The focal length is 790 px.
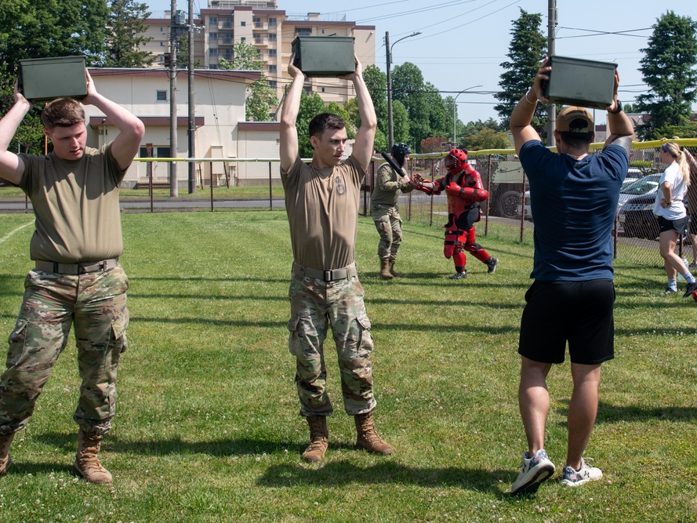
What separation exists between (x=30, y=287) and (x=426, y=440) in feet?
8.43

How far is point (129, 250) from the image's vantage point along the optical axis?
15688mm

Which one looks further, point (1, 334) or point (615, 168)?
point (1, 334)

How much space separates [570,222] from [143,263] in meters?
10.8

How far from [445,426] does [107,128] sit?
161ft

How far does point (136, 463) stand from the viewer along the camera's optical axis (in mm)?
4654

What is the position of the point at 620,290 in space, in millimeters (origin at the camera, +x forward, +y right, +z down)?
(10530, 3626, 387)

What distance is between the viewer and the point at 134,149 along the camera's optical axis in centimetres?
432

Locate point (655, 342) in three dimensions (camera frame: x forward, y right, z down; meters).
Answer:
(7.59, 2.94, 0.77)

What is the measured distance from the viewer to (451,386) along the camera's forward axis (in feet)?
20.4

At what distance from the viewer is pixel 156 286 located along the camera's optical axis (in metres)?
11.2

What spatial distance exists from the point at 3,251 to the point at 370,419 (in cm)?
1240

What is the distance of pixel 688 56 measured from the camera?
59817 millimetres

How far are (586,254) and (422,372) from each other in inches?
111

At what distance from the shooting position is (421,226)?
2084 cm

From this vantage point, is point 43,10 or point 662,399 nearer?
point 662,399

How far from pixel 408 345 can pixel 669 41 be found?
198 feet

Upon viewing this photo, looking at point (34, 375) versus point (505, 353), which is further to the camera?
point (505, 353)

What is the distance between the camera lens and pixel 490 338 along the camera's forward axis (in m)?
7.85

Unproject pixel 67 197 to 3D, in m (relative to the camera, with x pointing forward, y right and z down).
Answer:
(4.20, -1.51, -0.34)

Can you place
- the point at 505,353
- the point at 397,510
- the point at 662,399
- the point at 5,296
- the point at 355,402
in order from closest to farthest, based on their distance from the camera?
1. the point at 397,510
2. the point at 355,402
3. the point at 662,399
4. the point at 505,353
5. the point at 5,296

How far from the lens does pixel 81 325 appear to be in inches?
168

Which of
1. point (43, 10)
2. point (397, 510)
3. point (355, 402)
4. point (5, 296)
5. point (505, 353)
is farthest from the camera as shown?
point (43, 10)
